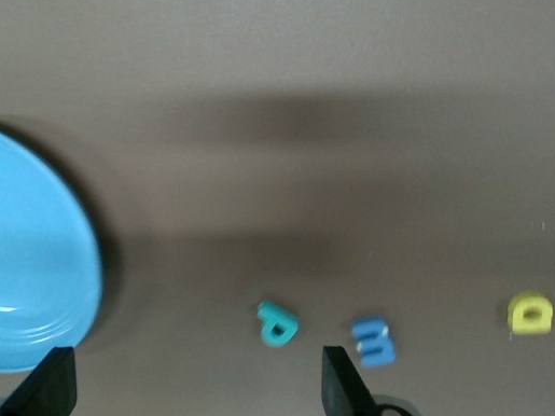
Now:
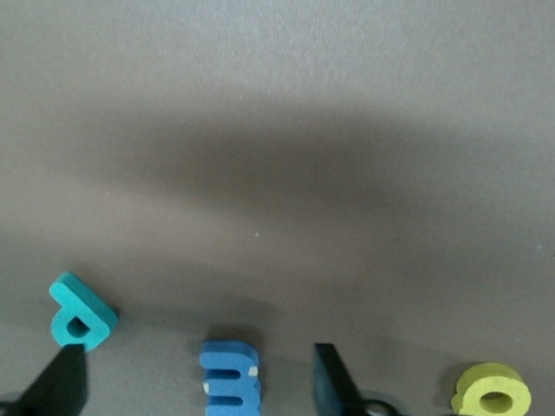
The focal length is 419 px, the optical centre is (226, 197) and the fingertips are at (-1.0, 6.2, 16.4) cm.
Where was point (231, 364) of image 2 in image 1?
[371, 329]
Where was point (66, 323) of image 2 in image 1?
[270, 331]
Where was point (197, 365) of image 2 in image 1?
[350, 336]
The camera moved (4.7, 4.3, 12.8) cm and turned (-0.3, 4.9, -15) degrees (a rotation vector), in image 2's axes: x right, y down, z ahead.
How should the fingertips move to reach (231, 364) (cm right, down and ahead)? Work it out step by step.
Same point in image 1: (371, 329)
Lens distortion: small
Without the rotation = (371, 329) rotated by (0.3, -4.9, 15) degrees = (295, 351)
Shift in x = 295 - 231 = 64 px
Pixels from centre = 295 - 226 = 69 px
Depth = (focal length * move right - pixels from centre * move ahead) / shift = (419 * 4.7 - 69 * 12.8) / 64 = (1969.3 - 883.2) / 64 = 1086.1 / 64 = 17.0 cm
Right of the camera = (x - centre x) * depth / focal length = (231 - 226) * 17.0 / 419 = 0.2 cm
Down from the camera = (y - centre y) * depth / focal length = (364 - 197) * 17.0 / 419 = 6.8 cm
Offset = (right, down, depth) - fingertips = (0.2, 6.8, 17.0) - (-1.0, 6.2, 16.4) = (1.2, 0.6, 0.6) cm
Between the fingers? maybe
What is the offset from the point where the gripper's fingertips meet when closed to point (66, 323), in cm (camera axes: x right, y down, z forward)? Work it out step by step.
Same point in image 1: (270, 331)
Lens distortion: small
Without the rotation = (270, 331) rotated by (0.3, -4.9, 15) degrees = (199, 331)
Shift in x = 199 - 66 = 133 px
Pixels from centre = 199 - 226 = -27 px
Depth = (focal length * move right - pixels from centre * move ahead) / shift = (419 * 4.7 - (-27) * 12.8) / 133 = (1969.3 - (-345.6)) / 133 = 2314.9 / 133 = 17.4 cm
Right of the camera = (x - centre x) * depth / focal length = (66 - 226) * 17.4 / 419 = -6.6 cm
Down from the camera = (y - centre y) * depth / focal length = (323 - 197) * 17.4 / 419 = 5.2 cm
Offset = (right, down, depth) - fingertips = (-6.6, 5.2, 17.4) - (-1.0, 6.2, 16.4) = (-5.6, -1.0, 1.0) cm
Between the fingers? no
